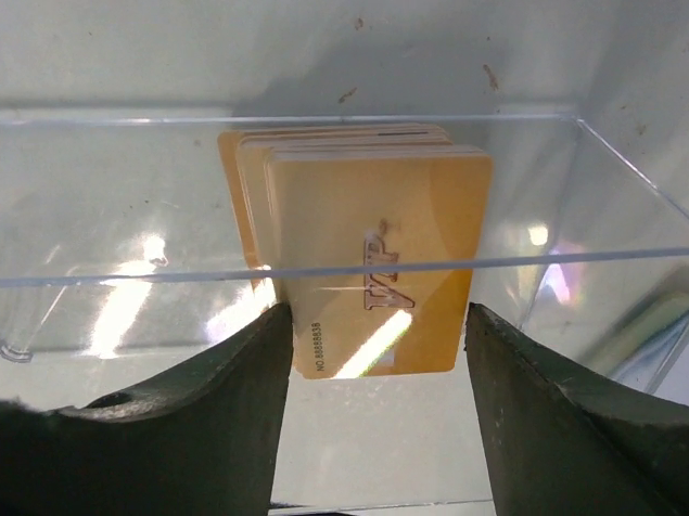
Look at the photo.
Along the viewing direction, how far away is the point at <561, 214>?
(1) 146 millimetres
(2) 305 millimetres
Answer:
(1)
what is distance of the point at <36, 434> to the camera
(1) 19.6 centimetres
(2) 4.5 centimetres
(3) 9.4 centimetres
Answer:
(2)
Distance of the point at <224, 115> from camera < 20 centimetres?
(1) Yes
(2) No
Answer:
(1)
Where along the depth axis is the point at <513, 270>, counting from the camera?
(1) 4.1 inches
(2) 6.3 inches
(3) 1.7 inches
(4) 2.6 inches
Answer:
(2)
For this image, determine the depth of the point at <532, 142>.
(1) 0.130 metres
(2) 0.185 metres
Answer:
(1)
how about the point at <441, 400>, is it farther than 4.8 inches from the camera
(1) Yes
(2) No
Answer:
(1)
